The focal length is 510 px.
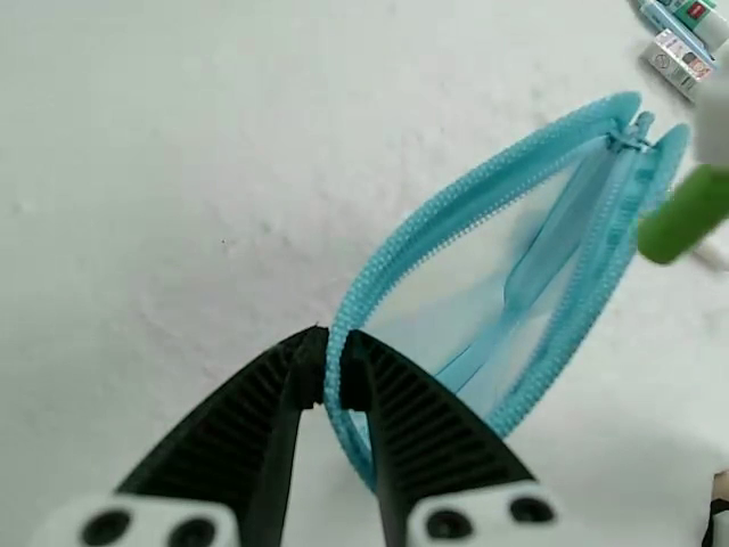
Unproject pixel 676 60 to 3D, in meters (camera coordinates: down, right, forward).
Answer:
(-0.131, 0.193, 0.319)

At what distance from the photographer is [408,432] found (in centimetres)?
9.5

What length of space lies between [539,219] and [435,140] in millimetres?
80

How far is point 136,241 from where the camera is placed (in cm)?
32.6

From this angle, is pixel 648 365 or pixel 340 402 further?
pixel 648 365

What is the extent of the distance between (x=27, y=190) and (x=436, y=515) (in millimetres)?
361

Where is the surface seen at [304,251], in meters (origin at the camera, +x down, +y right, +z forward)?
(-0.013, -0.037, 0.318)

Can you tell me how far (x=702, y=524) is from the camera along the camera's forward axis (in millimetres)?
278

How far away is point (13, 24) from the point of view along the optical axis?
0.36 meters

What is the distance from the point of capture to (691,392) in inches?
11.40

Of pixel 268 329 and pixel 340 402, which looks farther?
pixel 268 329

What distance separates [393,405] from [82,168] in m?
0.32

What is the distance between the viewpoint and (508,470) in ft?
0.28

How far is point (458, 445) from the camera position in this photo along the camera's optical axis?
90 mm

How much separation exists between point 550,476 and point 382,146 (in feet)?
0.71

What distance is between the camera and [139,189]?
332 millimetres

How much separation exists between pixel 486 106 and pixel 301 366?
0.26 m

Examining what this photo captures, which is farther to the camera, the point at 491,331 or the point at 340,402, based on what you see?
the point at 491,331

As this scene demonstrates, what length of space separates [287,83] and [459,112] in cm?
11.3

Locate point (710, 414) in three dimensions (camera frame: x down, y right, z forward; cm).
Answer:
(7.9, 19.3, 28.7)

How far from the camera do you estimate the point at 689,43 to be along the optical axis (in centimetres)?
32.1
